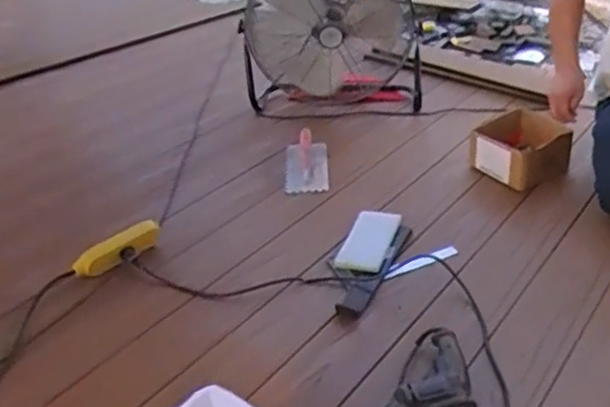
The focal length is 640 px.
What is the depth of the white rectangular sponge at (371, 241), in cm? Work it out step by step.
Endpoints: (382, 212), (354, 271)
Physical size ≈ 15.6 cm
Size in the image = √((382 − 354)² + (271 − 212)²) = 65 px
Distance = focal length × physical size ÷ size in the image = 640 × 15.6 ÷ 65 = 153.6 cm
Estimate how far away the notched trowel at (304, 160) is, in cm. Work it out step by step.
Endpoints: (306, 127), (306, 193)
Physical size ≈ 19.1 cm
Size in the image = 193 − 127 = 66 px
Distance = focal length × physical size ÷ size in the image = 640 × 19.1 ÷ 66 = 185.2 cm
